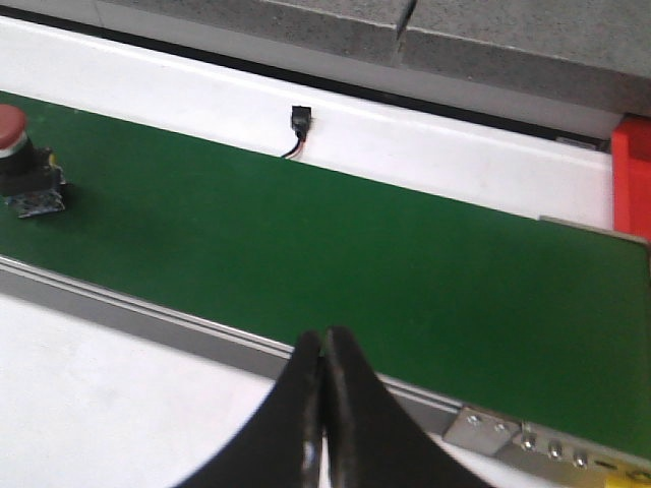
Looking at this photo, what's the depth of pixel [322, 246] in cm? ~35.2 centimetres
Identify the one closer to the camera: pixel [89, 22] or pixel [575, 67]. Pixel [575, 67]
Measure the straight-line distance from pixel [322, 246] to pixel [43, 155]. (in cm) ~20.1 centimetres
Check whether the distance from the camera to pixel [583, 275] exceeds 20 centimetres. Yes
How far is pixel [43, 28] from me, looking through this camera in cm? ~61.7 centimetres
